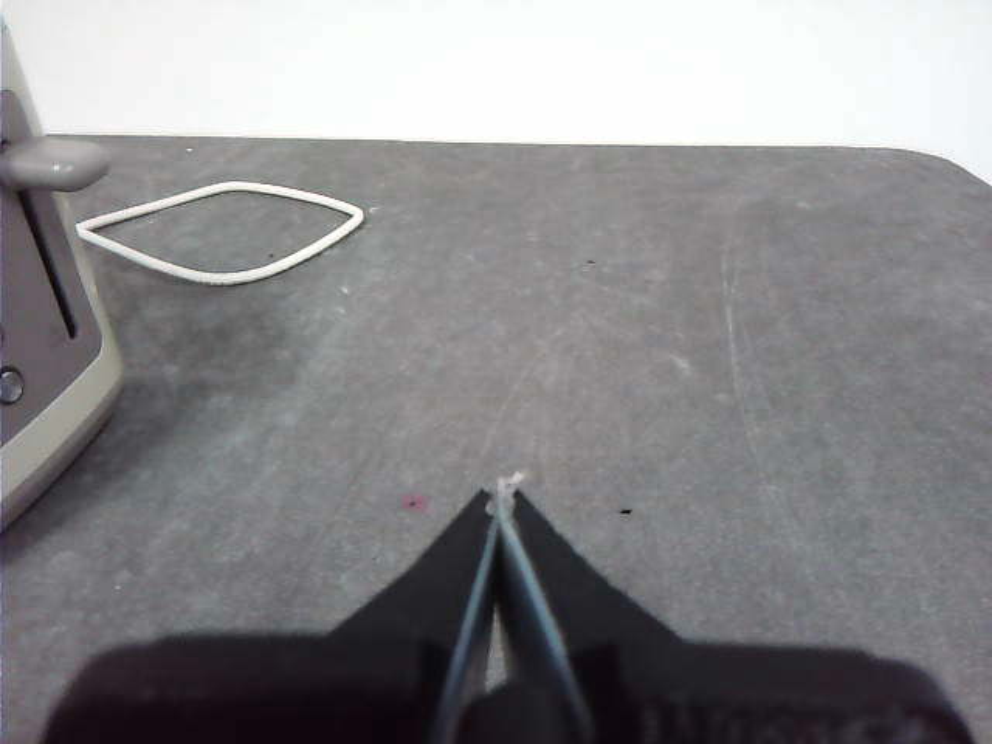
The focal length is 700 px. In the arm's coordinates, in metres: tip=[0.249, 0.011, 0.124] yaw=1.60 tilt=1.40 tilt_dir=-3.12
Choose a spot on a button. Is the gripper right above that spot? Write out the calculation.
Button: pixel (11, 383)
Going straight down, the gripper lands: below the picture
Offset right in the picture ≈ -0.181 m
Offset up in the picture ≈ 0.116 m
Picture right, in the arm's axes = (cos(yaw), sin(yaw)) = (cos(1.60), sin(1.60)) = (-0.029, 1.000)
Picture up, in the arm's axes = (-sin(yaw), cos(yaw)) = (-1.000, -0.029)
Move = offset right × picture right + offset up × picture up = -0.181 × (-0.029, 1.000) + 0.116 × (-1.000, -0.029) = (-0.111, -0.184) m
Goal = tip + move = (0.249, 0.011) + (-0.111, -0.184) = (0.138, -0.173) m
Distance to move = √((-0.111)² + (-0.184)²) = 0.215 m
Lined up (within 0.02 m)? 0.215 ≥ 0.02, so no
